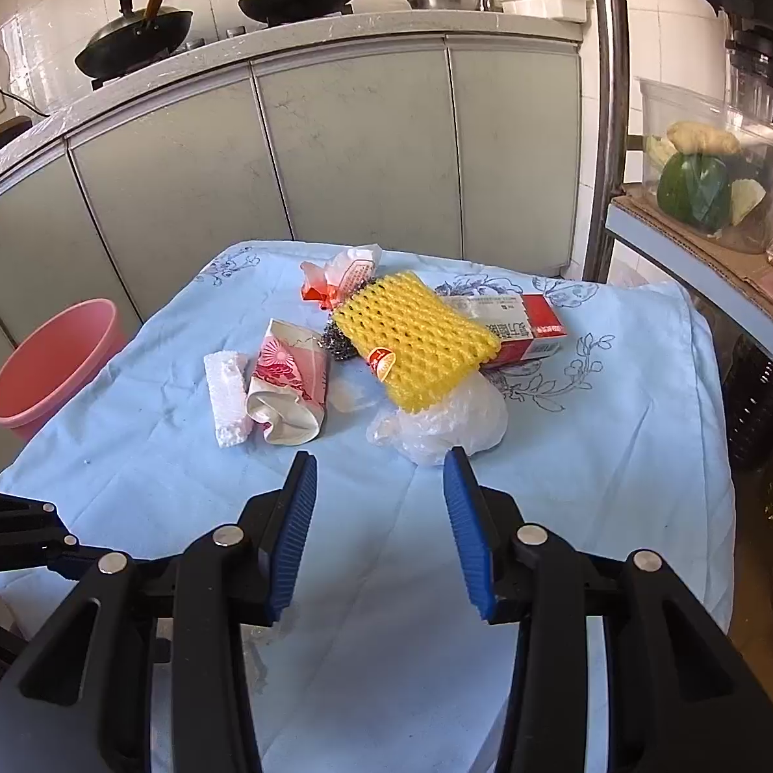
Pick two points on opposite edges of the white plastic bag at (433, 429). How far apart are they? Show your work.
Real size ≈ 6.6 cm
Endpoints: (394, 446), (504, 400)
Apparent size = √((504 − 394)² + (446 − 400)²) = 119 px
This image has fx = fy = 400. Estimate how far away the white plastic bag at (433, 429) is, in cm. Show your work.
Distance from the camera = focal length × real size ÷ apparent size = 400 × 6.6 ÷ 119 = 22.2 cm
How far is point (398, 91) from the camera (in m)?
0.68
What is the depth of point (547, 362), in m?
0.27
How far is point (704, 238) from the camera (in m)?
0.31
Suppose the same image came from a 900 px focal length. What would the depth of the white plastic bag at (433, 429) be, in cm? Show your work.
Distance from the camera = focal length × real size ÷ apparent size = 900 × 6.6 ÷ 119 = 49.9 cm
